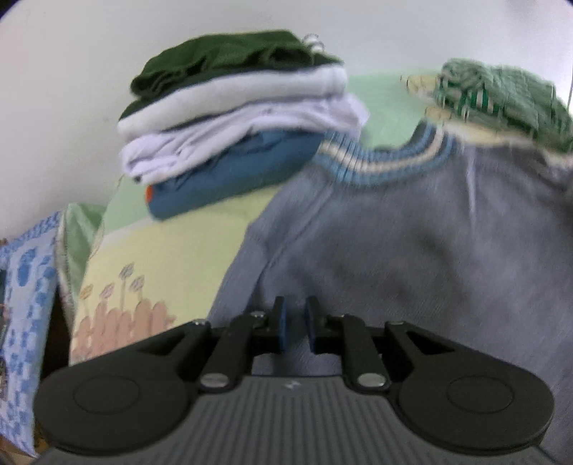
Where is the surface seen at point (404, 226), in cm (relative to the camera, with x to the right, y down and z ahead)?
(8.3, -0.9, 18.9)

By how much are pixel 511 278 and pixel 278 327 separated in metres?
0.17

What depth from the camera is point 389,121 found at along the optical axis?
31.1cm

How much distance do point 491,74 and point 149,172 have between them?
19.46 inches

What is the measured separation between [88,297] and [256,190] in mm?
213

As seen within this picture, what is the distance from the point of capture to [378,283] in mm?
168

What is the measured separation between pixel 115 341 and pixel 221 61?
259 millimetres

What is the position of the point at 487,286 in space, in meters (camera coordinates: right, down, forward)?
(0.133, 0.033, 0.148)

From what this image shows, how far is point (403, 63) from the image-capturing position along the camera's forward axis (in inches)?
15.65

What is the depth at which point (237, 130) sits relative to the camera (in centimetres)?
21.6

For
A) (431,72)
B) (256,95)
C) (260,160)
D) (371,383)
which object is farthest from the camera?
(431,72)

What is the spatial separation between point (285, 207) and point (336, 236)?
1.70 inches

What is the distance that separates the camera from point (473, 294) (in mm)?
147

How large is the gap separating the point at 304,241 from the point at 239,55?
0.565 ft

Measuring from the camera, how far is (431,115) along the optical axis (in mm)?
310

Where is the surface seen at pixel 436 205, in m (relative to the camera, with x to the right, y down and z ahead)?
(0.114, -0.027, 0.193)

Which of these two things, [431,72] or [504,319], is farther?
[431,72]

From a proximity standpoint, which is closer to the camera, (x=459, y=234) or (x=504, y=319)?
(x=504, y=319)

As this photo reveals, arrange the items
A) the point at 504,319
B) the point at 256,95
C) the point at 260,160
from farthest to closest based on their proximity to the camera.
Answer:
the point at 260,160
the point at 256,95
the point at 504,319

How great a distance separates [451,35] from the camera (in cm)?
34.8

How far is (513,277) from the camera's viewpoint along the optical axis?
145 millimetres

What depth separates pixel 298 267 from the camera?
0.611 ft

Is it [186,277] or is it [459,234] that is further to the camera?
[186,277]
